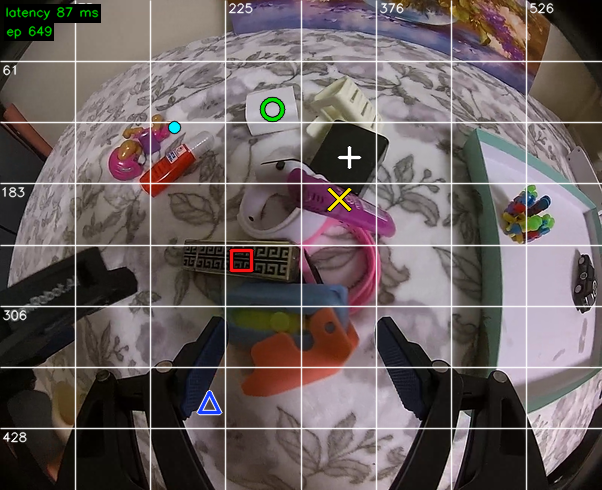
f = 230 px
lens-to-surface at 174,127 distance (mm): 196
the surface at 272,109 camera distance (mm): 155
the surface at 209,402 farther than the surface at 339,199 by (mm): 22
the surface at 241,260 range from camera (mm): 125
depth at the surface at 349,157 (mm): 135
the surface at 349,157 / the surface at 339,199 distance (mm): 50
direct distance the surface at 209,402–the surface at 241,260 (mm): 101
